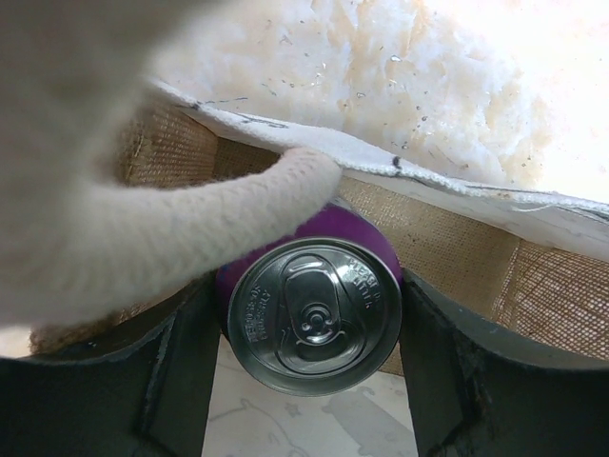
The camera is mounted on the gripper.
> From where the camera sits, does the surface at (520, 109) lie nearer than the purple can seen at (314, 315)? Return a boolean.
false
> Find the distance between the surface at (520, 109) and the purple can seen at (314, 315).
20.6 cm
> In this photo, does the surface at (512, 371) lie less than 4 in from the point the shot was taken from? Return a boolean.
true
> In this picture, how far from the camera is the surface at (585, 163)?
24.3 cm
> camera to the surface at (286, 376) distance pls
11.8 cm
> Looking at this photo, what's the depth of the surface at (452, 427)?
8.3 cm
